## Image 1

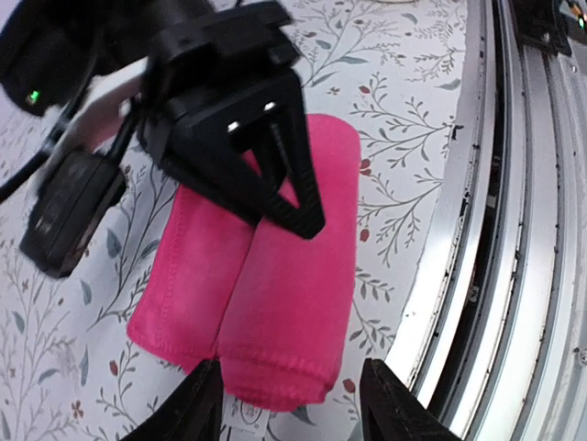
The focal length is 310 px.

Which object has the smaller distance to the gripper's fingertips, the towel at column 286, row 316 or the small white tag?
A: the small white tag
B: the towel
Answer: B: the towel
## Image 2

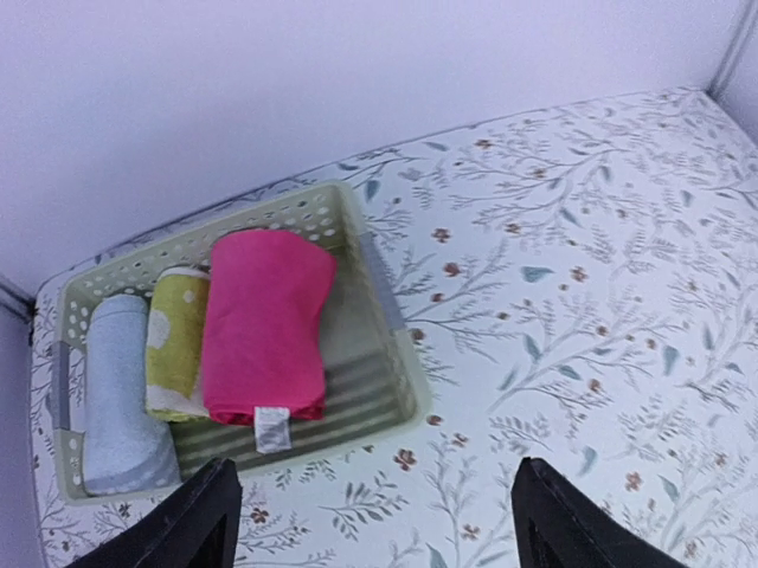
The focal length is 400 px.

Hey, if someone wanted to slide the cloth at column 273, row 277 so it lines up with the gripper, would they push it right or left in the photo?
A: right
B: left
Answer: A: right
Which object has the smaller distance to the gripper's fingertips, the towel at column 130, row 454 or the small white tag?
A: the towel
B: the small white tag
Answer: B: the small white tag
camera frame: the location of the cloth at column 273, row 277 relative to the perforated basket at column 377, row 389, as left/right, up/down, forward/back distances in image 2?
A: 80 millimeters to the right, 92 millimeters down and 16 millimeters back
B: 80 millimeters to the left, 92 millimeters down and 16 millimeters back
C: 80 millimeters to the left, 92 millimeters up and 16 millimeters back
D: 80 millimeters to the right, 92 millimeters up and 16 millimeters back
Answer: C: 80 millimeters to the left, 92 millimeters up and 16 millimeters back
